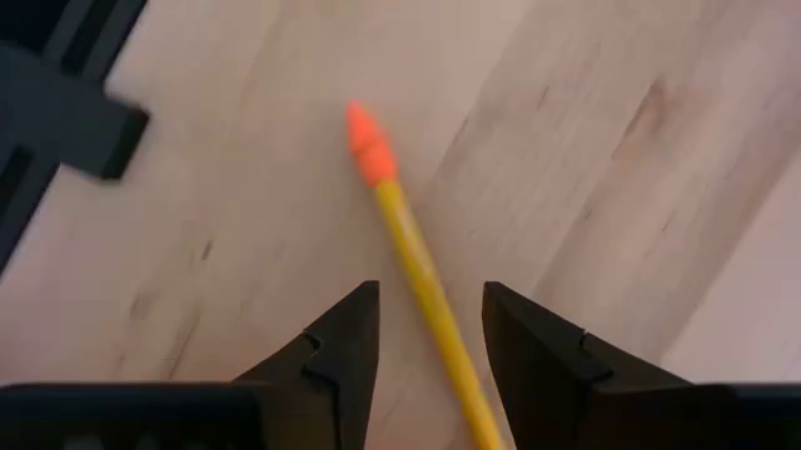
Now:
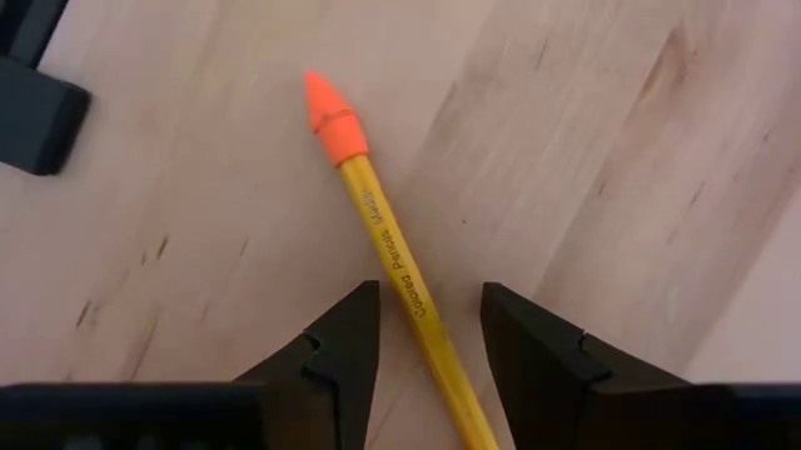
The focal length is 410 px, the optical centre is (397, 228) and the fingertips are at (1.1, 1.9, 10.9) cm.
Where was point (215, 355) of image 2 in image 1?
[249, 344]
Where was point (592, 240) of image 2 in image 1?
[581, 255]
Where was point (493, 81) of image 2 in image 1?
[502, 117]
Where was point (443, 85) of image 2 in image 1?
[458, 117]
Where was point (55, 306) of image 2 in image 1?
[112, 298]
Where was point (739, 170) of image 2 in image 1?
[702, 204]
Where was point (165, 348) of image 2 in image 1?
[206, 337]
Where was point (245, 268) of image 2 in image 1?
[280, 268]
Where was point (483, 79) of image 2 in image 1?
[493, 114]
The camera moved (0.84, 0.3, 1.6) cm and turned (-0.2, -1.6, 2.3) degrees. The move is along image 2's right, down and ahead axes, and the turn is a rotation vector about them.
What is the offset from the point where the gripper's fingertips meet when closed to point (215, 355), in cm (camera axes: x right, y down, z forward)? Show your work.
Match in image 1: (249, 344)
Lens distortion: small
Corrected for the turn = (249, 344) rotated by (0.2, 1.6, -2.3) degrees = (267, 347)
Shift in x = 267 - 215 = 52 px
Pixels from centre = 267 - 397 = -130 px
Depth = (focal length * move right - pixels from centre * move ahead) / shift = (410 * 0.84 - (-130) * 1.6) / 52 = (344.4 - (-208)) / 52 = 552.4 / 52 = 10.6 cm
Right of the camera = (x - centre x) * depth / focal length = (215 - 397) * 10.6 / 410 = -4.7 cm
Down from the camera = (y - centre y) * depth / focal length = (355 - 228) * 10.6 / 410 = 3.3 cm
Offset = (right, down, depth) - fingertips = (-4.7, 3.3, 10.6) - (1.1, 1.9, 10.9) = (-5.8, 1.4, -0.3) cm
Between the fingers? no
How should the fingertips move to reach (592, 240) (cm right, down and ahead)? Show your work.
Match in image 1: (581, 255)
Lens distortion: small
Corrected for the turn = (581, 255) rotated by (0.2, 1.6, -2.3) degrees = (596, 246)
Shift in y = 246 - 240 = 6 px, too small to triangulate
Estimated depth ~ 10.4 cm
Right of the camera = (x - centre x) * depth / focal length = (592 - 397) * 10.4 / 410 = 4.9 cm
Down from the camera = (y - centre y) * depth / focal length = (240 - 228) * 10.4 / 410 = 0.3 cm
Offset = (right, down, depth) - fingertips = (4.9, 0.3, 10.4) - (1.1, 1.9, 10.9) = (3.8, -1.6, -0.5) cm
Between the fingers? maybe
